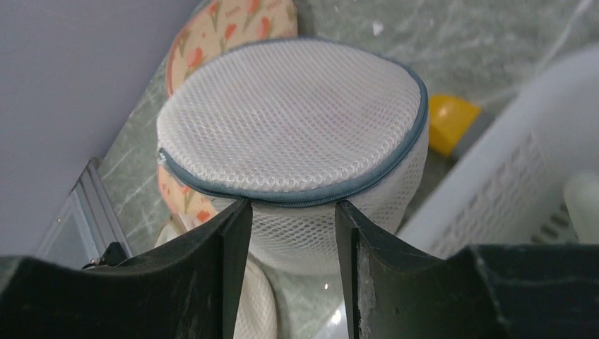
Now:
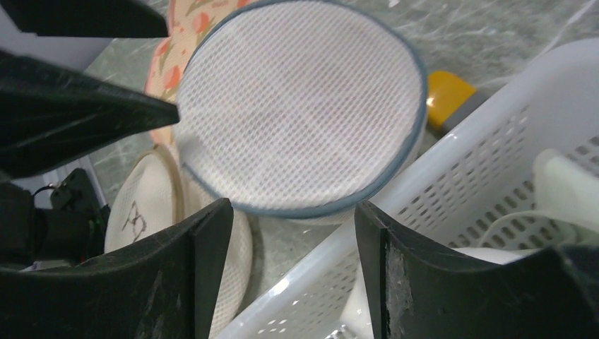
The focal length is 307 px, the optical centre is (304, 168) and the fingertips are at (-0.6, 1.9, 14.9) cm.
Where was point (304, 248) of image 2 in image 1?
[328, 305]
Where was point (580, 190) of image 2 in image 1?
out of view
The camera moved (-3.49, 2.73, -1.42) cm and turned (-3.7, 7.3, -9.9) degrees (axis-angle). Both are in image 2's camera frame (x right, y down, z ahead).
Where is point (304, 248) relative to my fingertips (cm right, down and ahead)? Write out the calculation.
Match in image 1: (328, 305)
Lens distortion: small
With the camera's turn undone = (328, 305) rotated by (3.7, -7.3, 9.9) degrees = (267, 281)
Disparity in x = 267 - 304 = -37 px
Pixels from centre = 267 - 304 = -37 px
Depth = (focal length · move right - pixels from centre · move ahead) / disparity = (307 · (-3.49) - (-37) · (-1.42)) / (-37) = (-1071.43 - 52.54) / (-37) = -1123.97 / (-37) = 30.4 cm
Right of the camera = (x - centre x) · depth / focal length = (304 - 304) · 30.4 / 307 = 0.0 cm
Down from the camera = (y - centre y) · depth / focal length = (248 - 168) · 30.4 / 307 = 7.9 cm
Offset = (right, down, depth) - fingertips = (0.0, 7.9, 30.4) - (-0.6, 1.9, 14.9) = (0.6, 6.0, 15.5) cm
Between the fingers? no
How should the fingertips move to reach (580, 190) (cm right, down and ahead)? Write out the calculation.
Match in image 1: out of view, so can't triangulate
Depth ≈ 16.8 cm
Right of the camera ≈ 15.3 cm
Down from the camera ≈ 1.2 cm
Offset = (right, down, depth) - fingertips = (15.3, 1.2, 16.8) - (-0.6, 1.9, 14.9) = (15.9, -0.7, 1.9) cm
Between the fingers? no
